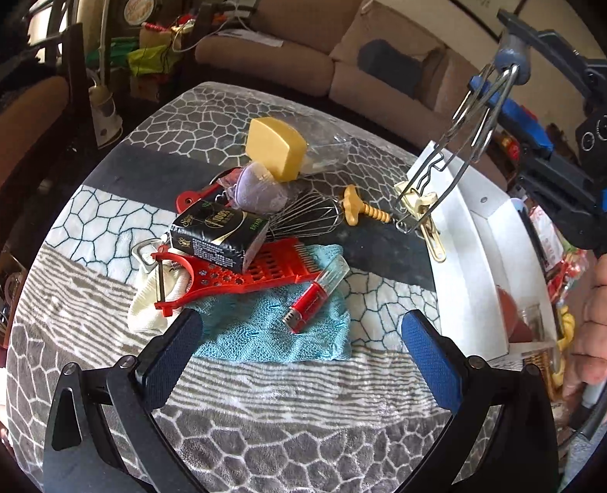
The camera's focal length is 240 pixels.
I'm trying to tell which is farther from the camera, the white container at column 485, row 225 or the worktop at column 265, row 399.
The white container is further away.

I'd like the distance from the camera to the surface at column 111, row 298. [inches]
6.4 in from the camera.

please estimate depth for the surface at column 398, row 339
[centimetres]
I'd estimate 25.1 cm.

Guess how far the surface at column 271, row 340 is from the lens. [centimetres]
Around 18.8 cm.

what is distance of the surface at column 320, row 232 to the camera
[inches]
Its depth is about 11.5 in.

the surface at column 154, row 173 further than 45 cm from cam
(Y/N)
N

